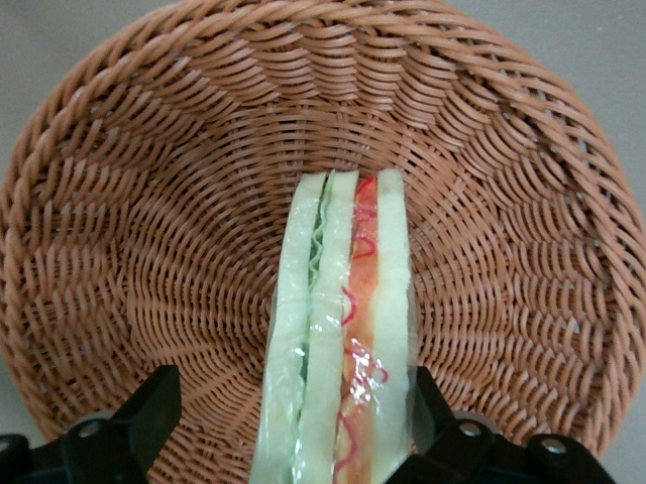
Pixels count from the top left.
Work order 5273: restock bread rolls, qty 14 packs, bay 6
Would pixel [138, 407] be farther from the viewpoint than pixel [28, 198]? True or false? false
depth of pixel [608, 400] about 16.8 centimeters
Which is nearer to the camera, would you say: the sandwich seen at [343, 301] or pixel [463, 364]? the sandwich seen at [343, 301]
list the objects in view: A wicker basket, a sandwich in clear wrap, and two black gripper fingers.
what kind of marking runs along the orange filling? A thin, squiggly red-pink line runs along it.
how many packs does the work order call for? 14 packs
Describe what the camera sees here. A wrapped sandwich with green and reddish-orange fillings is in or above a round brown wicker basket on a grey surface, with two black gripper fingers at the bottom of the frame.
